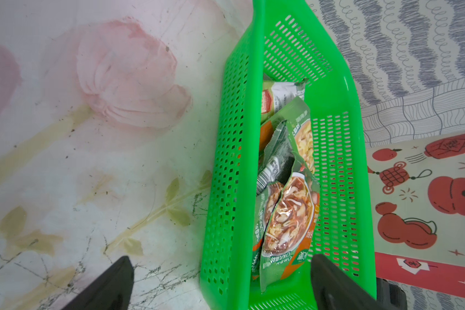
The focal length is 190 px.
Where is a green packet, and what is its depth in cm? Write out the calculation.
Pixel: (288, 234)
Endpoints: (276, 281), (307, 167)
Span in pixels = sqrt((307 - 276)^2 + (281 - 167)^2) = 118 px
Real span: about 14.4 cm
Depth = focal length * real span / span in pixels = 190 * 14.4 / 118 = 23.2 cm
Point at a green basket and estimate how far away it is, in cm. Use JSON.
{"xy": [285, 47], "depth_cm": 26.9}
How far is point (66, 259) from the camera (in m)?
0.137
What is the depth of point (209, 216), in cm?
19.7
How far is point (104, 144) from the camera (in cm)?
16.2
